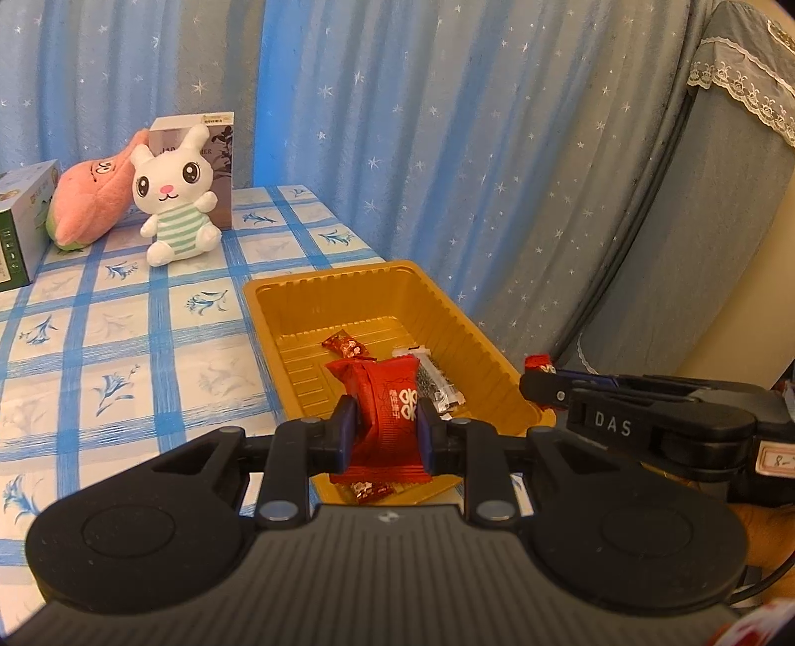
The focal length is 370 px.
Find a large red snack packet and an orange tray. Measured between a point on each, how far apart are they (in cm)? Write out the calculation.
Large red snack packet: at (385, 386), depth ~ 15.1 cm
Orange tray: at (387, 306), depth ~ 47.4 cm
Difference across the image ~ 4.0 cm
Depth difference = 47.4 - 15.1 = 32.3 cm
Distance = sqrt(difference across the image**2 + depth difference**2) = sqrt(4.0**2 + 32.3**2) = 32.5 cm
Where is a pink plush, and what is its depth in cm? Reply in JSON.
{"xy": [92, 196], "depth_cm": 42.1}
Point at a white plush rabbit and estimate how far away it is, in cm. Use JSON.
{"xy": [172, 182], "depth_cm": 42.0}
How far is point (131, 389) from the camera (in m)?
0.310
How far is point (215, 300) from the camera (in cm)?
43.7
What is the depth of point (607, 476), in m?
0.063
